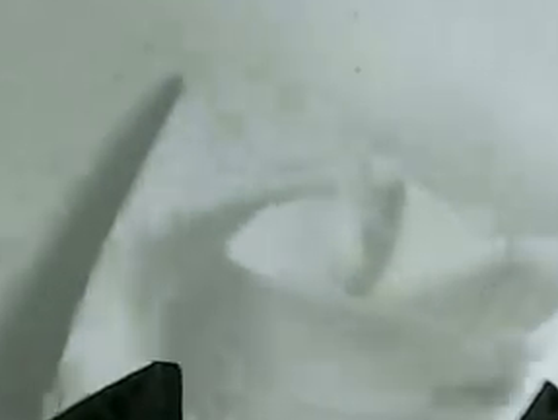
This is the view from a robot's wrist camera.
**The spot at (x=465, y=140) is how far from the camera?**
Approximately 180 millimeters.

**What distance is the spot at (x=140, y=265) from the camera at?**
Approximately 172 millimeters.

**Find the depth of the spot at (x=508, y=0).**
Approximately 183 millimeters.

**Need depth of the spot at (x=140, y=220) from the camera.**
Approximately 174 millimeters.

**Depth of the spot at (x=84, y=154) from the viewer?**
Approximately 176 millimeters.

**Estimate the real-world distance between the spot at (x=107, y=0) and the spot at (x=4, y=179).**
Approximately 41 millimeters.

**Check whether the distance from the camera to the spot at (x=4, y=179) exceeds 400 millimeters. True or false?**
False.

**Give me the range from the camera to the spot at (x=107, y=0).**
Approximately 178 millimeters.

